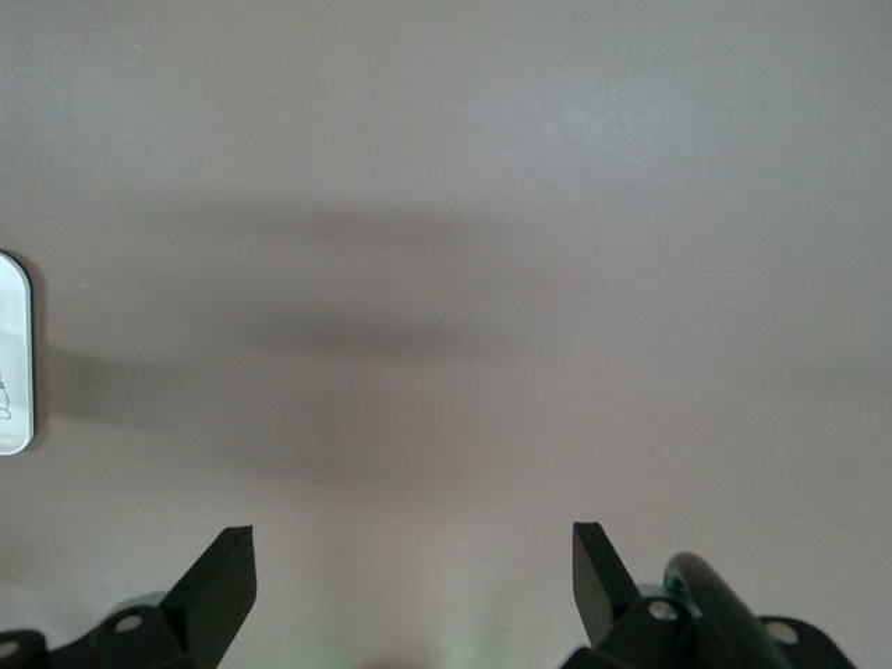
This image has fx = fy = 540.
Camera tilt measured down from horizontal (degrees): 72
